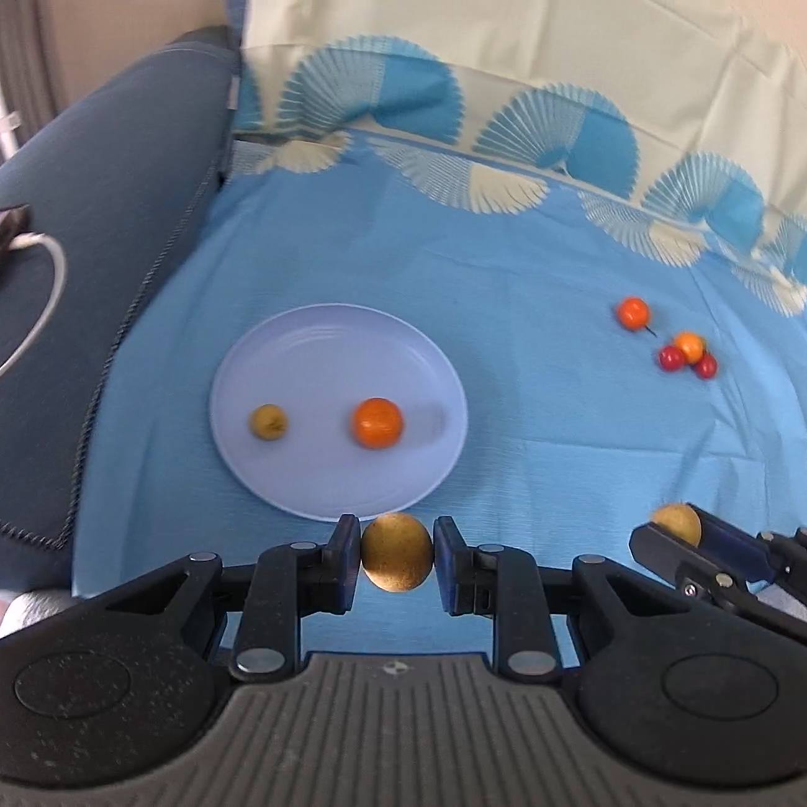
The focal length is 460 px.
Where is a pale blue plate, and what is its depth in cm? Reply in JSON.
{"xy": [320, 348], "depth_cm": 37.8}
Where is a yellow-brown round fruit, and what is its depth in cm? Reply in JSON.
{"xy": [395, 553], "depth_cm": 12.9}
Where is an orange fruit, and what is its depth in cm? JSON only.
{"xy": [377, 423], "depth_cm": 32.7}
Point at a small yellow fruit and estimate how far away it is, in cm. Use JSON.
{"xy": [268, 421], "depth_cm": 32.1}
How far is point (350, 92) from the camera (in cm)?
49.2
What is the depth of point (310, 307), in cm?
37.9
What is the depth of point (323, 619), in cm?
28.0
